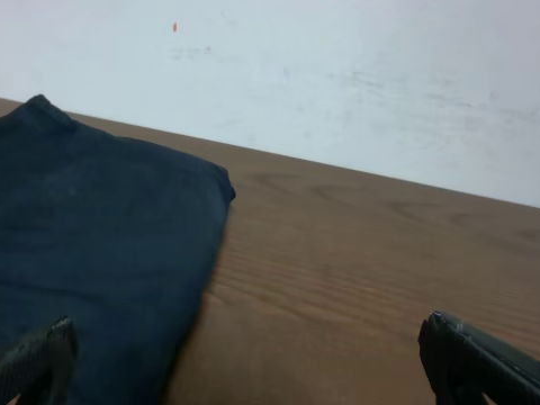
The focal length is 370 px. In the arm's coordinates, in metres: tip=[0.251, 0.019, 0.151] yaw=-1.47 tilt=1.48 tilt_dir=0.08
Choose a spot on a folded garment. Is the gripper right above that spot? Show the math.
Folded garment: pixel (56, 235)
Spot straight below the gripper: below the picture
Gap right in the picture: about -0.120 m
Gap up in the picture: about 0.145 m
Picture right, in the arm's axes = (cos(yaw), sin(yaw)) = (cos(-1.47), sin(-1.47)) = (0.101, -0.995)
Picture up, in the arm's axes = (-sin(yaw), cos(yaw)) = (0.995, 0.101)
Move = gap right * picture right + gap up * picture up = -0.120 * (0.101, -0.995) + 0.145 * (0.995, 0.101) = (0.132, 0.134) m
Goal = tip + move = (0.251, 0.019) + (0.132, 0.134) = (0.383, 0.153) m
Length of the move = sqrt(0.132^2 + 0.134^2) = 0.188 m
Lined up (within 0.02 m)? 0.188 >= 0.02, so no
